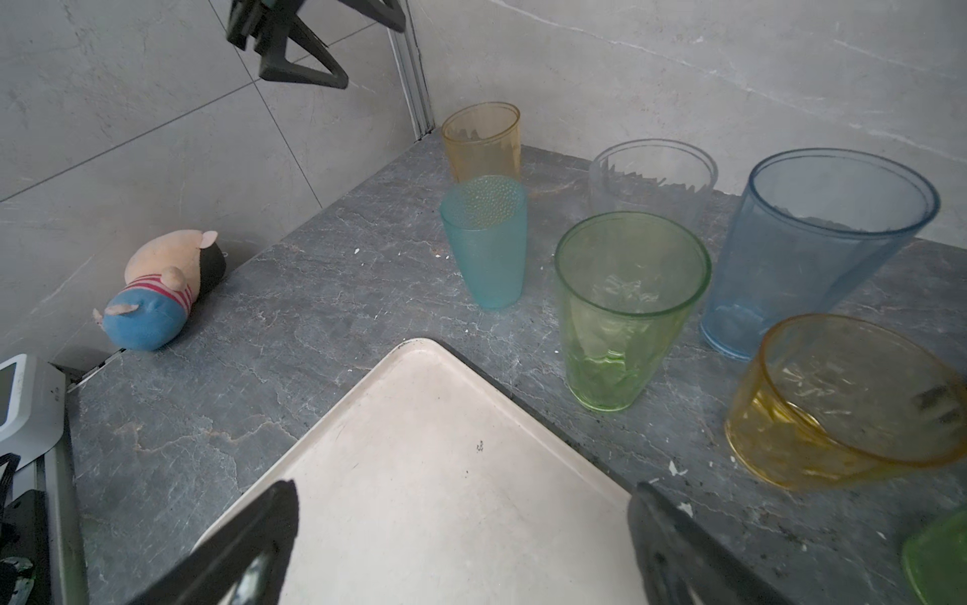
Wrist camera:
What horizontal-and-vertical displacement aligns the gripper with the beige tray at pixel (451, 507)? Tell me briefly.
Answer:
1.2cm left and 16.0cm down in the gripper's own frame.
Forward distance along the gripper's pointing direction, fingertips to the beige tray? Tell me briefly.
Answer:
10.6cm along the approach axis.
